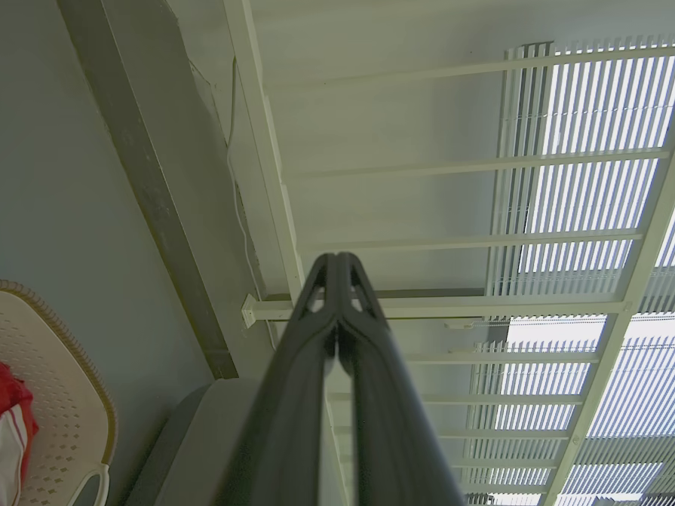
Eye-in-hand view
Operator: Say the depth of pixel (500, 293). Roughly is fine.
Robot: Roughly 105 centimetres.
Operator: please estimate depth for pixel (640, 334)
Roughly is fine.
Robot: Close to 116 centimetres.
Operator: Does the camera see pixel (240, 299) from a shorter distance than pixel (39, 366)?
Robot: no
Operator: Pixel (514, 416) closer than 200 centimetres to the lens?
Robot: yes
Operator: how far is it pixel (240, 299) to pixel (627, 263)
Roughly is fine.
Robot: Best guess: 98 centimetres.
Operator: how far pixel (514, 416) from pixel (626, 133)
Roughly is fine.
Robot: Estimated: 95 centimetres.
